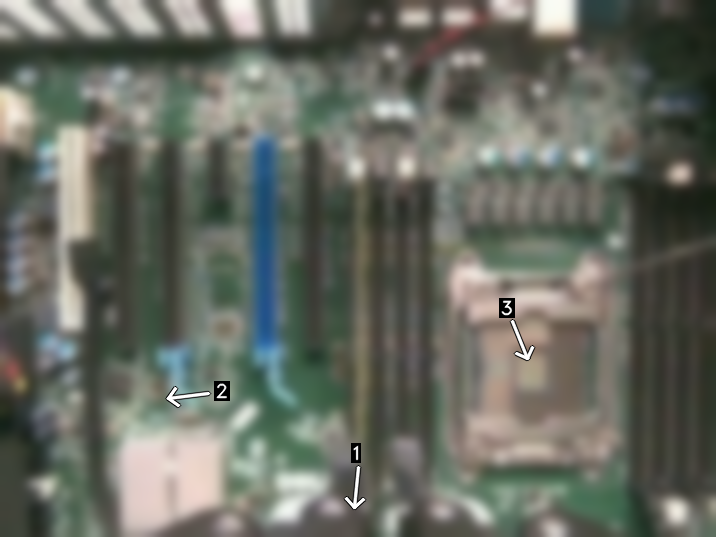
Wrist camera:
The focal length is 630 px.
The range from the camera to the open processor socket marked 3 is 282 millimetres.
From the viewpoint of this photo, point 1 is 113 millimetres away.
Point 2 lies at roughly 276 millimetres from the camera.
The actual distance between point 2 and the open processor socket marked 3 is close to 160 millimetres.
